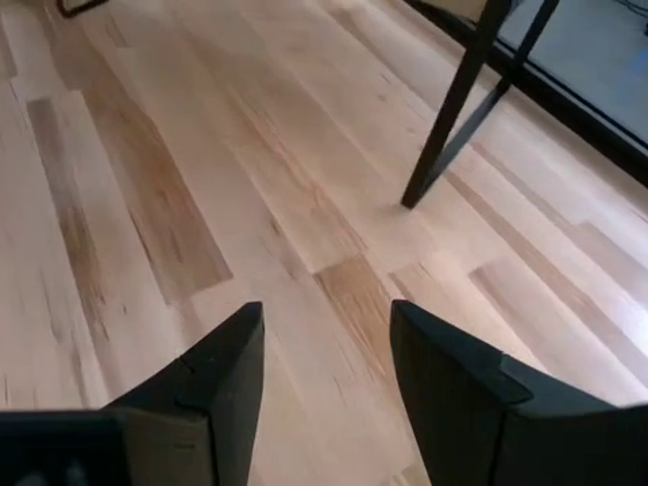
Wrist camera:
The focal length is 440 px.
I want to know how far point (64, 238) is from the camera. (Unit: millimetres)
roughly 271 mm
distance camera point (197, 297)
(Unit: millimetres)
roughly 259 mm
What's the distance to point (4, 374) from the camera position? (Unit: millimetres)
roughly 218 mm
How far is point (640, 24) from where the picture was taken? (Unit: millimetres)
roughly 2509 mm
